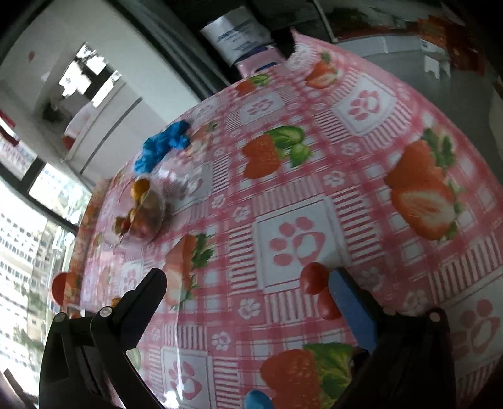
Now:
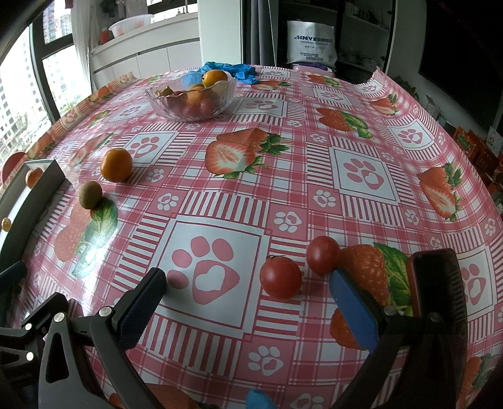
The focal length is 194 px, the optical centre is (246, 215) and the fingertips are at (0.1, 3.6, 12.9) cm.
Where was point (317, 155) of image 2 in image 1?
[239, 247]
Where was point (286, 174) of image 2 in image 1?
[214, 290]
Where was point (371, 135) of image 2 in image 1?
[309, 150]
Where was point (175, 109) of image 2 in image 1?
[131, 239]
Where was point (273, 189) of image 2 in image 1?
[207, 313]
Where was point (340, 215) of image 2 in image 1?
[265, 323]
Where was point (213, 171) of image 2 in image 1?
[169, 303]
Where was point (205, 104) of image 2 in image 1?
[145, 226]
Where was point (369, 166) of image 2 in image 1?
[304, 223]
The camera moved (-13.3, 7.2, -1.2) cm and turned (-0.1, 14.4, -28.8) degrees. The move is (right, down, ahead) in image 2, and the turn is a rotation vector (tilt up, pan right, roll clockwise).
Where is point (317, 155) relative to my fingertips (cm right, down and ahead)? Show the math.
In image 1: (239, 247)
Lens distortion: small
Corrected for the turn = (239, 247) rotated by (0.1, -14.4, 28.8) degrees = (175, 228)
Disparity in x = 175 - 317 = -142 px
Pixels from centre = 175 - 246 = -71 px
Depth = (focal length * move right - pixels from centre * move ahead) / disparity = (194 * (-13.3) - (-71) * (-1.2)) / (-142) = (-2580.2 - 85.2) / (-142) = -2665.4 / (-142) = 18.8 cm
Right of the camera ~ 7.5 cm
Down from the camera ~ -6.3 cm
From the fingertips = (right, down, depth) - fingertips = (7.5, -6.3, 18.8) - (0.1, 3.6, 12.9) = (7.4, -9.9, 5.9) cm
Between the fingers? no
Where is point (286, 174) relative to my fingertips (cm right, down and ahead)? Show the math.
In image 1: (214, 290)
Lens distortion: small
Corrected for the turn = (214, 290) rotated by (0.1, -14.4, 28.8) degrees = (126, 257)
Disparity in x = 126 - 286 = -160 px
Pixels from centre = 126 - 246 = -120 px
Depth = (focal length * move right - pixels from centre * move ahead) / disparity = (194 * (-13.3) - (-120) * (-1.2)) / (-160) = (-2580.2 - 144) / (-160) = -2724.2 / (-160) = 17.0 cm
Right of the camera = (x - centre x) * depth / focal length = (286 - 246) * 17.0 / 194 = 3.5 cm
Down from the camera = (y - centre y) * depth / focal length = (174 - 215) * 17.0 / 194 = -3.6 cm
From the fingertips = (right, down, depth) - fingertips = (3.5, -3.6, 17.0) - (0.1, 3.6, 12.9) = (3.4, -7.2, 4.1) cm
Between the fingers? no
